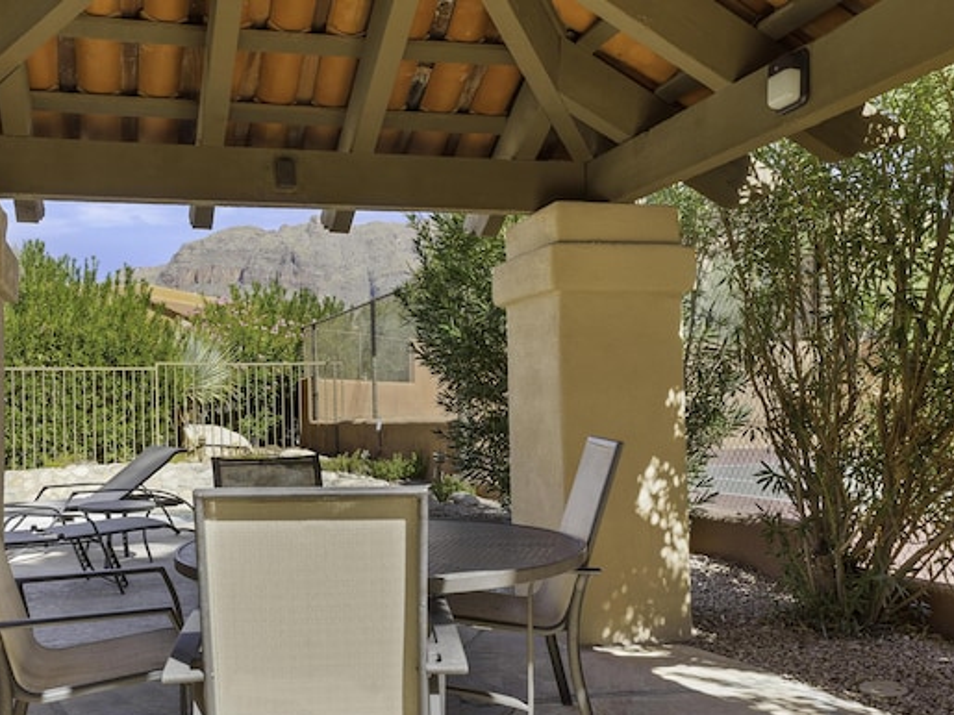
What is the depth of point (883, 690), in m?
3.850
